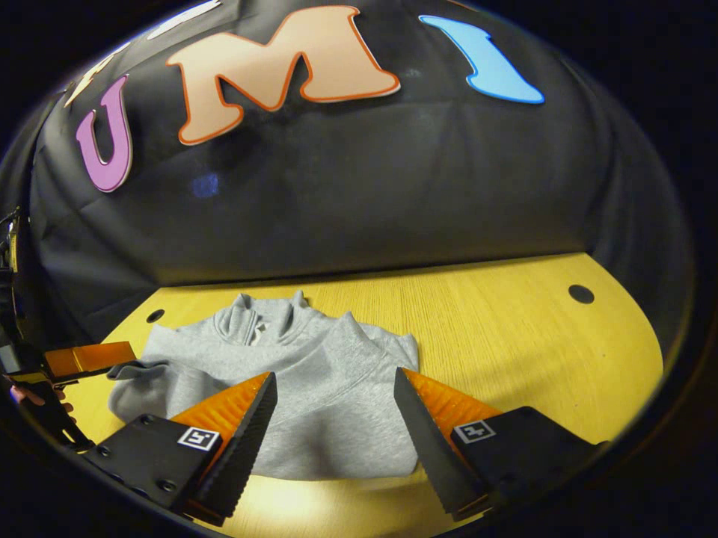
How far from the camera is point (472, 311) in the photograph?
283mm

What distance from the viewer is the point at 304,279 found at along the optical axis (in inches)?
17.02

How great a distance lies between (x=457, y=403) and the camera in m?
0.096

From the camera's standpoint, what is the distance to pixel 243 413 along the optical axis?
83 mm

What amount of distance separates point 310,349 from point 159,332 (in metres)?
0.272

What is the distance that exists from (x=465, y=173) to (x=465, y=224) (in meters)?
0.092

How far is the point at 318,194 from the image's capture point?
0.346 m

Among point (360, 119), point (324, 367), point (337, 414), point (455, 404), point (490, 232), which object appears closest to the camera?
point (455, 404)

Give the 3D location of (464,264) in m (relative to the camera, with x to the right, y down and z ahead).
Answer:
(0.184, -0.009, 0.388)

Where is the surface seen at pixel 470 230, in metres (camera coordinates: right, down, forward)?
(0.183, -0.071, 0.357)

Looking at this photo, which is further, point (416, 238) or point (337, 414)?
point (416, 238)

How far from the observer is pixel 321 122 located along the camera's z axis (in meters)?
0.288

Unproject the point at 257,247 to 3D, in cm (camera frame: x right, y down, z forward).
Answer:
(-17.7, -4.4, 39.4)

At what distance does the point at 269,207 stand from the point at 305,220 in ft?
0.211

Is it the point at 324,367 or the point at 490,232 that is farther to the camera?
the point at 490,232

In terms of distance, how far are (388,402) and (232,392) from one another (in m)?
0.132

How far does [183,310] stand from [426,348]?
1.505 feet

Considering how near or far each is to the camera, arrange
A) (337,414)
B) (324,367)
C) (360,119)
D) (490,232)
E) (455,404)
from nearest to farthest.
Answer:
1. (455,404)
2. (337,414)
3. (324,367)
4. (360,119)
5. (490,232)

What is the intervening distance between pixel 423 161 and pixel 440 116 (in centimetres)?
9.3

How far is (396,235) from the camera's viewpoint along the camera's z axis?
37.2 centimetres

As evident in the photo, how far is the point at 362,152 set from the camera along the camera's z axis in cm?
31.3

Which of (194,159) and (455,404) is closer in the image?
(455,404)

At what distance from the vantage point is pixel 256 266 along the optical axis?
16.32 inches
